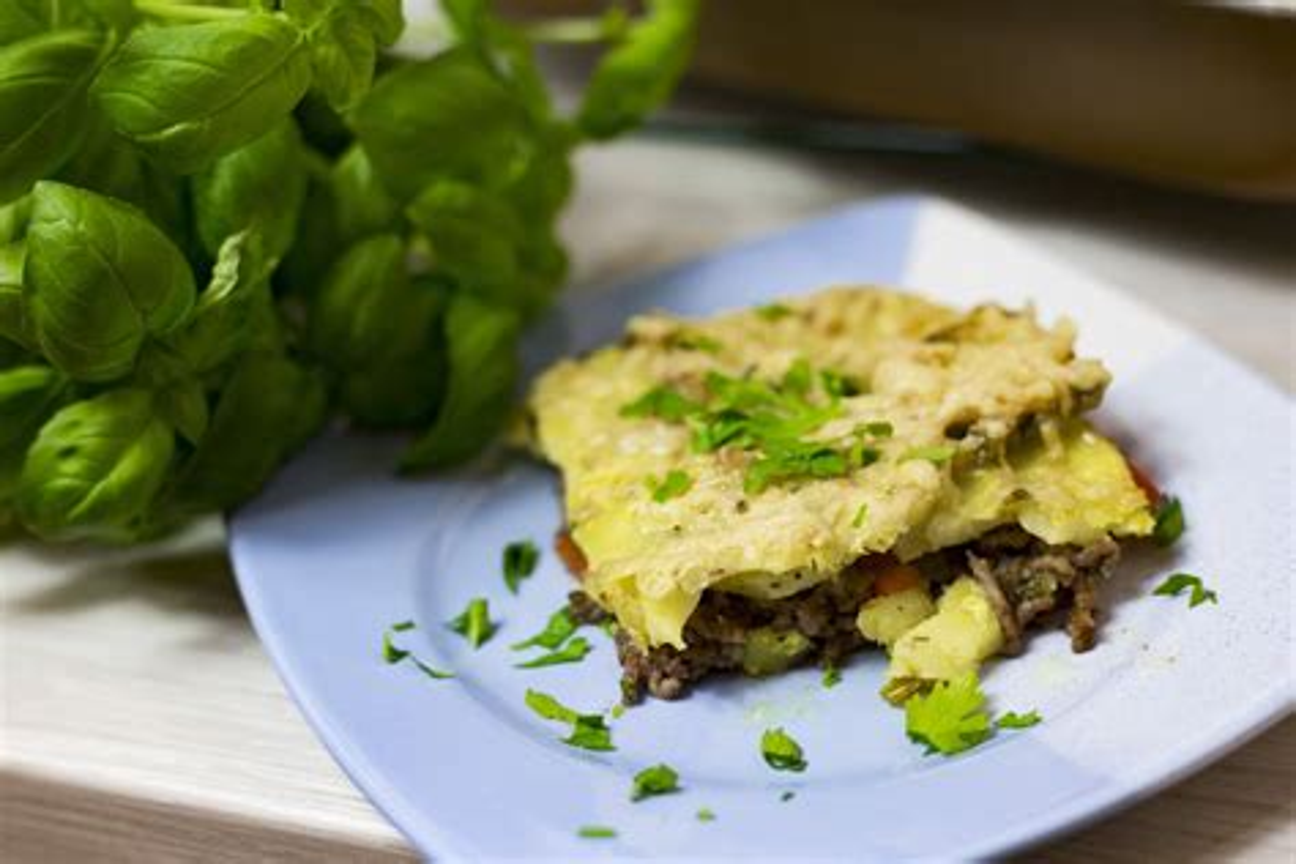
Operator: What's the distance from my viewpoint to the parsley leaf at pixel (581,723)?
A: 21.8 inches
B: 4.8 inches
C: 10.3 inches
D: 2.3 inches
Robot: A
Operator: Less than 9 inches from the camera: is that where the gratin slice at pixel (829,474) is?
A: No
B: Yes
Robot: A
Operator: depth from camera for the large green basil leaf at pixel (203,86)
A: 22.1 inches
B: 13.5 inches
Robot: A
